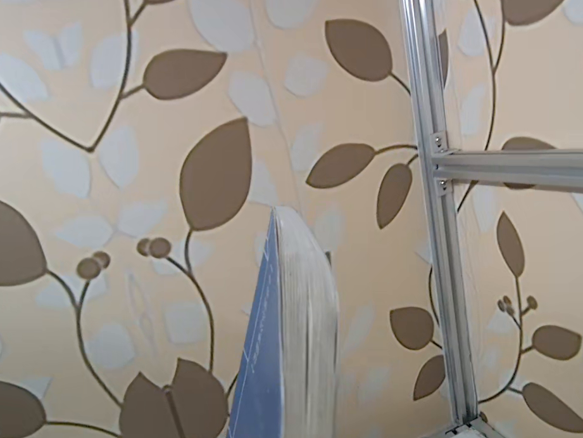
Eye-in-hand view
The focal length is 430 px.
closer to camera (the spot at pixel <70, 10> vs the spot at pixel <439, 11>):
spot at pixel <70, 10>
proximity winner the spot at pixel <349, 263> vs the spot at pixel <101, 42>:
spot at pixel <101, 42>
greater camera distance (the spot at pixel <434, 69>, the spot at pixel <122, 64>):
spot at pixel <434, 69>
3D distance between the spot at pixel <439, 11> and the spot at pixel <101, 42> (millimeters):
459
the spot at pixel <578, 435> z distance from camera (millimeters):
521
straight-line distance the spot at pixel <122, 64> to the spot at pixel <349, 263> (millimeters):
409
